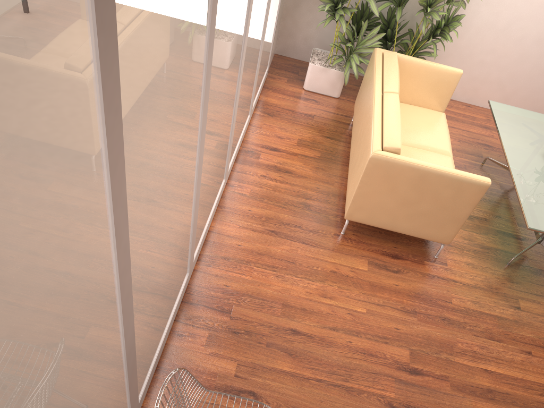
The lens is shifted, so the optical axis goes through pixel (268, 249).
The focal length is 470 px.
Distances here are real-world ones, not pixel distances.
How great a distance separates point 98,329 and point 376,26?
4760mm

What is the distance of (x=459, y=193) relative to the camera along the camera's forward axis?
10.8 ft

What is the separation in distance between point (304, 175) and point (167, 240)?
7.48 feet

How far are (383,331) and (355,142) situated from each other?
1718 millimetres

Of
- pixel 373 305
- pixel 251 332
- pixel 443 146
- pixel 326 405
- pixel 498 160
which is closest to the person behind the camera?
pixel 326 405

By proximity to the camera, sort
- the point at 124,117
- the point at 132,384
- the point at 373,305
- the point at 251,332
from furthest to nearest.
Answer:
the point at 373,305
the point at 251,332
the point at 132,384
the point at 124,117

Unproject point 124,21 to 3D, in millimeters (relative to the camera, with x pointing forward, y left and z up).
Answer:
(1081, 332, 526)

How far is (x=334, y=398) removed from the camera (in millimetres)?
2812

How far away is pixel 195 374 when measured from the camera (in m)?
2.75

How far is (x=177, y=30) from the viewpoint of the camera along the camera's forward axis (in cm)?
151

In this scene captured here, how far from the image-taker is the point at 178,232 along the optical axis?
7.86 feet

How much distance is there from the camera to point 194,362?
281 centimetres

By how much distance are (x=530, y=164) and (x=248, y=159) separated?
240 centimetres

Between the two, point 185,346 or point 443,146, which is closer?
point 185,346

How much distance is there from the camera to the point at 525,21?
5.01 metres

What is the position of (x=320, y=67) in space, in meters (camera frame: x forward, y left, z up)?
(5.03, -0.55, 1.96)

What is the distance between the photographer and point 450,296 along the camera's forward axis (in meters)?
3.54

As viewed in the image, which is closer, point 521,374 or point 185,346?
point 185,346

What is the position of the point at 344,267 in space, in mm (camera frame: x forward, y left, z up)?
(3543, -574, -136)

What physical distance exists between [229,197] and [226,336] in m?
1.30

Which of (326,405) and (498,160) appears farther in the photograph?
(498,160)

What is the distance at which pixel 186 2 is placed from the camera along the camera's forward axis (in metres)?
1.53

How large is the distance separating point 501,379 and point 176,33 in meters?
2.90
